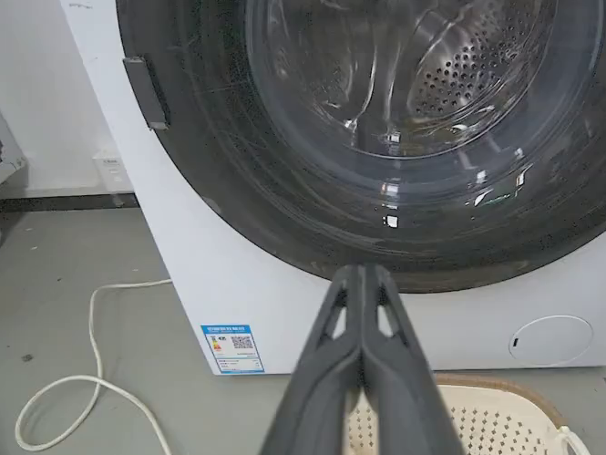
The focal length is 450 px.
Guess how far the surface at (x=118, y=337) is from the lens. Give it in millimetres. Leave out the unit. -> 850
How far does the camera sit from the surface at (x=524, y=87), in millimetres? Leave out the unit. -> 424
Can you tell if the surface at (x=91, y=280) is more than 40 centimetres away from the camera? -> yes
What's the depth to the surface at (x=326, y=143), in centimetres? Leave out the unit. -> 48.2
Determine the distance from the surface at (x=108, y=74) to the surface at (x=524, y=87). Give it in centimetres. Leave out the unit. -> 39.3
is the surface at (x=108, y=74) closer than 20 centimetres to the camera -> no
